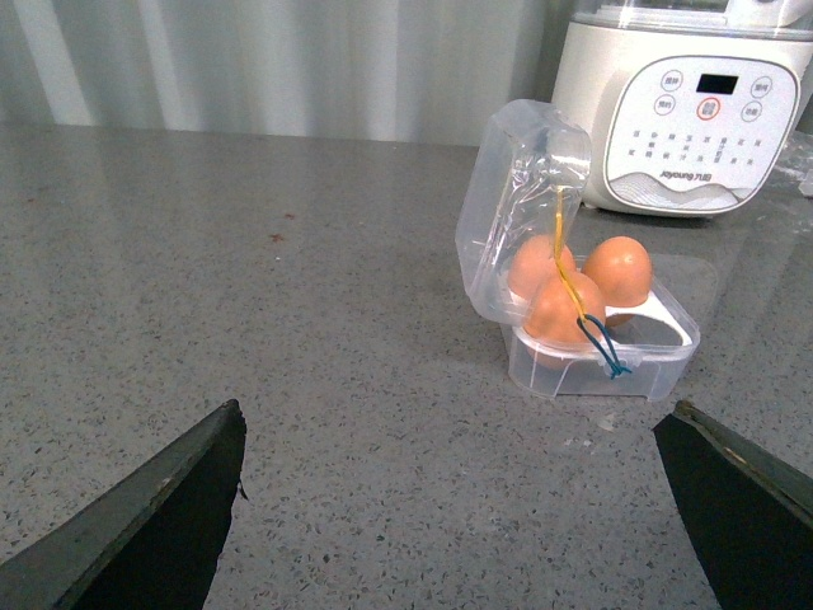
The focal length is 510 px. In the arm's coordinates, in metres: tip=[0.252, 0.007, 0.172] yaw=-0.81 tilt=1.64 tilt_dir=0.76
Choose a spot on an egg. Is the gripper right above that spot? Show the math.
Egg: pixel (619, 266)
Spot straight below the gripper: below the picture
Error right in the picture ≈ 0.117 m
Error up in the picture ≈ 0.194 m
Picture right, in the arm's axes = (cos(yaw), sin(yaw)) = (cos(-0.81), sin(-0.81)) = (0.689, -0.724)
Picture up, in the arm's axes = (-sin(yaw), cos(yaw)) = (0.724, 0.689)
Move = error right × picture right + error up × picture up = 0.117 × (0.689, -0.724) + 0.194 × (0.724, 0.689) = (0.221, 0.049) m
Goal = tip + move = (0.252, 0.007) + (0.221, 0.049) = (0.473, 0.056) m
Length of the move = √(0.221² + 0.049²) = 0.226 m
Lined up (within 0.02 m)? 0.226 ≥ 0.02, so no
